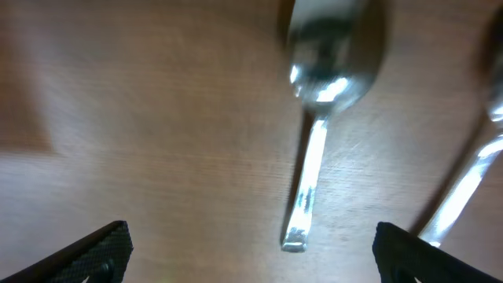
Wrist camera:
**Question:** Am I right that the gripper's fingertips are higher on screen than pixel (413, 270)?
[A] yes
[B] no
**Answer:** A

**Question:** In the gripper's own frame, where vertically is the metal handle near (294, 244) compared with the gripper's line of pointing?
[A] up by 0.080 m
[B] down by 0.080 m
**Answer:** B

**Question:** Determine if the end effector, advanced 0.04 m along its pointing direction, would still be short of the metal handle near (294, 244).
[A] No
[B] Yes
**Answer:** B

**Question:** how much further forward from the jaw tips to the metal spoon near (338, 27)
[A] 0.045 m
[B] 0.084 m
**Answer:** A

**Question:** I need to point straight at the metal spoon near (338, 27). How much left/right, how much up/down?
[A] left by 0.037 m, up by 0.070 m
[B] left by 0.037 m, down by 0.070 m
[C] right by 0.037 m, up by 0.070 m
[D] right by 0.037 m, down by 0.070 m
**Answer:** C

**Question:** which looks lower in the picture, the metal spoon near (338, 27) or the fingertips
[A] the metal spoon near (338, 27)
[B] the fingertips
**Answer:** B

